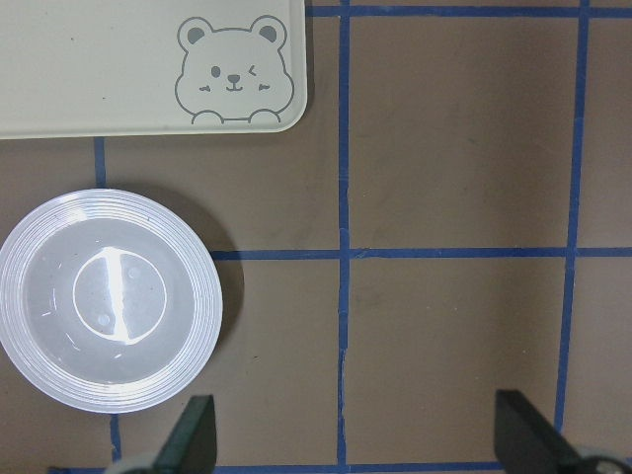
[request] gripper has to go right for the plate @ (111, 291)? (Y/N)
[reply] N.
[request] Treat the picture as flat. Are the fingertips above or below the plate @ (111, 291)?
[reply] The fingertips appear below the plate @ (111, 291) in the picture.
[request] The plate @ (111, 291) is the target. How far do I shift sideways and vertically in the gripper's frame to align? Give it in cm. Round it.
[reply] Move 22cm left and 3cm down.
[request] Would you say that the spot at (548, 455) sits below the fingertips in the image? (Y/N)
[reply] Y.
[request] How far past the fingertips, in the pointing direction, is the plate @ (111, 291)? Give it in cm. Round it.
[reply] 31cm along the approach axis.
